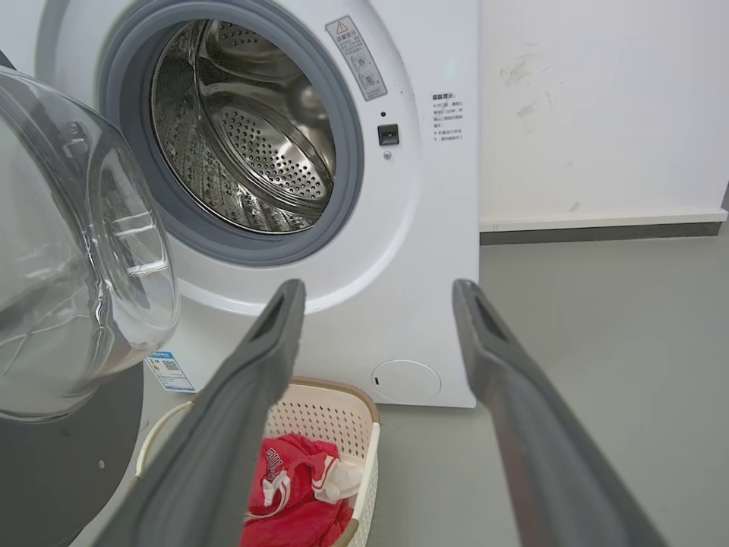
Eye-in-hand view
How far is pixel column 503, row 23 from where the picture was taken?
1: 31.7 inches
2: 63.2 inches
3: 15.9 inches

1

What depth would a depth sensor at the camera report for pixel column 547, row 421?
1: 1.8 inches
2: 2.7 inches

2

Work out how far pixel column 534, row 270 is from the camera's viewpoint.
1: 38.5 inches
2: 18.1 inches

1

Which of pixel column 125, row 58 and pixel column 433, row 386 is at the front, depth-wise?
1: pixel column 125, row 58
2: pixel column 433, row 386

1

